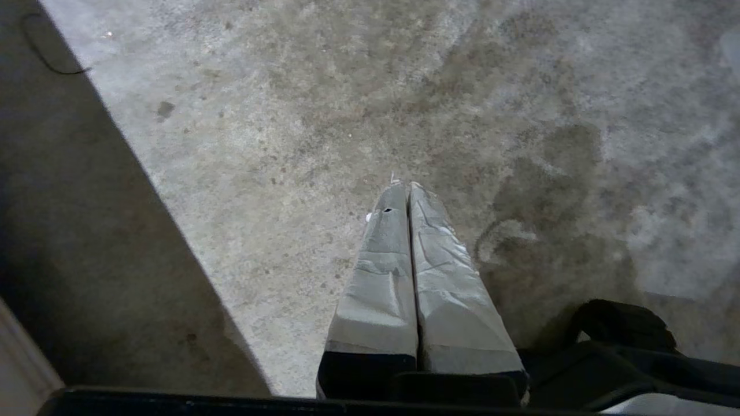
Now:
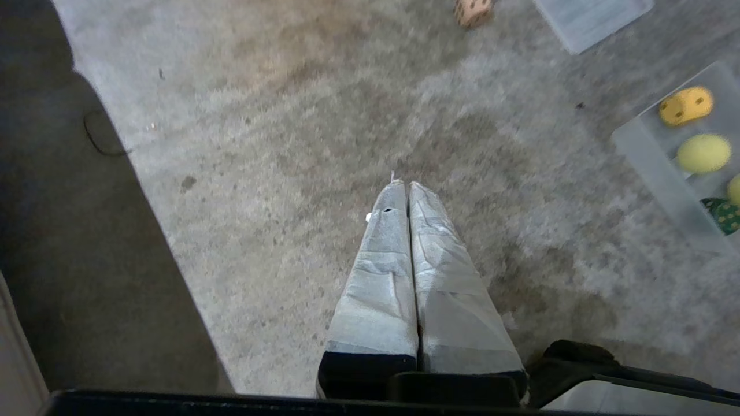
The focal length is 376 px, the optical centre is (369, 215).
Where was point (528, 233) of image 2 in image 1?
[580, 173]
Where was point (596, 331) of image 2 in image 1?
[643, 285]
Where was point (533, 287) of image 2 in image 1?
[578, 236]
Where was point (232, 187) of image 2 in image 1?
[217, 115]
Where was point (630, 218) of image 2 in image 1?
[717, 154]
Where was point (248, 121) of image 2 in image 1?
[229, 26]
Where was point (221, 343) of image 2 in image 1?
[223, 290]
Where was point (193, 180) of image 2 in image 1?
[170, 106]
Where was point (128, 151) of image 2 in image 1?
[86, 69]
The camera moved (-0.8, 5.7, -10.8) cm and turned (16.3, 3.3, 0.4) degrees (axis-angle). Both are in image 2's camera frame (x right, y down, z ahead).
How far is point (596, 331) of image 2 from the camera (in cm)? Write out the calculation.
Same point in image 1: (643, 285)
Lens distortion: small
With the camera's turn undone = (643, 285) rotated by (-16.3, -3.3, -0.4) degrees = (636, 398)
Parallax in y = 398 - 331 = 67 px
Pixels from centre = 398 - 215 = 183 px
Depth = (focal length * move down - pixels from centre * move ahead) / parallax = (376 * 5.7 - 183 * (-10.8)) / 67 = (2143.2 - (-1976.4)) / 67 = 4119.6 / 67 = 61.5 cm
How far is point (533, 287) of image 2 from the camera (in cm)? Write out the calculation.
Same point in image 1: (578, 236)
Lens distortion: small
With the camera's turn undone = (578, 236) rotated by (-16.3, -3.3, -0.4) degrees = (562, 344)
Parallax in y = 344 - 287 = 57 px
Pixels from centre = 344 - 215 = 129 px
Depth = (focal length * move down - pixels from centre * move ahead) / parallax = (376 * 5.7 - 129 * (-10.8)) / 57 = (2143.2 - (-1393.2)) / 57 = 3536.4 / 57 = 62.0 cm
